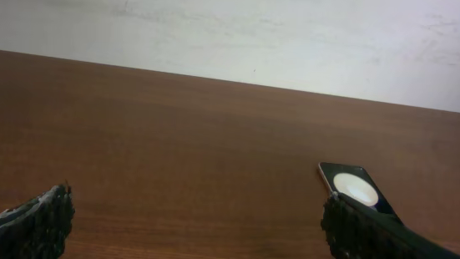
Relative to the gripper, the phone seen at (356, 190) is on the right.
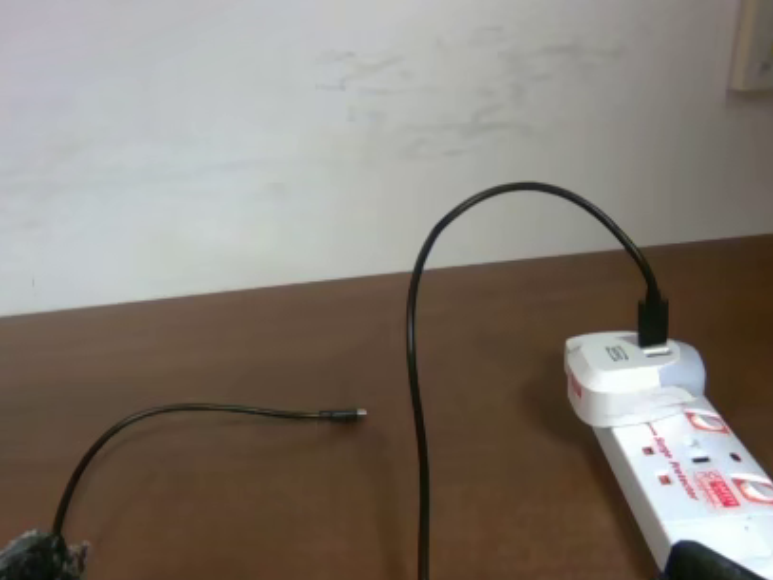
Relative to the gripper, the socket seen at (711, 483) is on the right.
